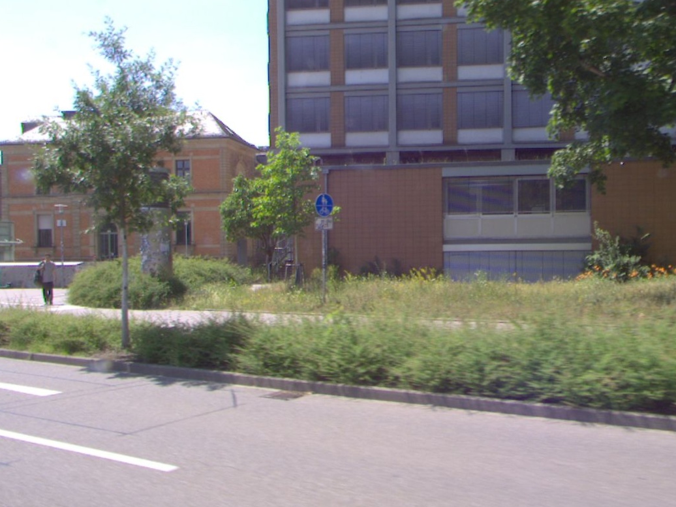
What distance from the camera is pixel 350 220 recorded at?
1050 inches

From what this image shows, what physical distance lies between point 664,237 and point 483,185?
23.5 feet

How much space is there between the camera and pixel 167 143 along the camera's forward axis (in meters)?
11.5

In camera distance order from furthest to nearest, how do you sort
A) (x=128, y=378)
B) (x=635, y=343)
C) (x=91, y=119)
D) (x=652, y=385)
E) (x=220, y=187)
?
(x=220, y=187) > (x=91, y=119) > (x=128, y=378) > (x=635, y=343) > (x=652, y=385)

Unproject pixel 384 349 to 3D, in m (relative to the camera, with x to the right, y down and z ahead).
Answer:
(0.60, 1.17, 8.10)

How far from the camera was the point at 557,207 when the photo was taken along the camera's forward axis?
24.4 meters

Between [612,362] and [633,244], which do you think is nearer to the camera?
[612,362]

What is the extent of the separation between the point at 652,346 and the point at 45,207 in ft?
192

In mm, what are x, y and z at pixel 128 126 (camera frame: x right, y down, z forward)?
(-3160, -1870, 10395)

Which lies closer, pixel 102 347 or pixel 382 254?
pixel 102 347

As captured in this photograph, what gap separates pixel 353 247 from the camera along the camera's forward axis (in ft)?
87.3

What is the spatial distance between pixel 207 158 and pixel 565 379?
1978 inches

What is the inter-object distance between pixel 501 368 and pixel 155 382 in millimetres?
4860

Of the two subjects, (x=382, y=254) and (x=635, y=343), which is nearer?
(x=635, y=343)

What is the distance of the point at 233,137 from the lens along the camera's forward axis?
53652 millimetres

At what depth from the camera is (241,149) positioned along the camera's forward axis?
185 feet

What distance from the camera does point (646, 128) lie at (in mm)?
11876

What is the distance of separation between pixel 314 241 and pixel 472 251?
6.61m

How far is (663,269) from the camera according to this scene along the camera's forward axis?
69.1 ft

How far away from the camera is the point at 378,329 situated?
921 cm

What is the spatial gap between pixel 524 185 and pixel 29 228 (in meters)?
45.8

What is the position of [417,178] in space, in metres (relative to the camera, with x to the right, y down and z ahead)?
(3.23, -2.93, 25.81)

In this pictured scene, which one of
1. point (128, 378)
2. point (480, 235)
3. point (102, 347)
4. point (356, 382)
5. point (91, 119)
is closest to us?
point (356, 382)
